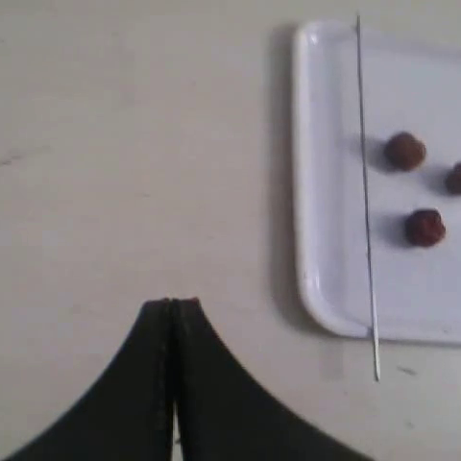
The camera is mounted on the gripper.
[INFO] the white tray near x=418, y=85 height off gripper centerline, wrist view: 2.9 centimeters up
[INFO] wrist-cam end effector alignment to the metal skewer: 16.0 centimeters right, then 4.3 centimeters up
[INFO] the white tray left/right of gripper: right
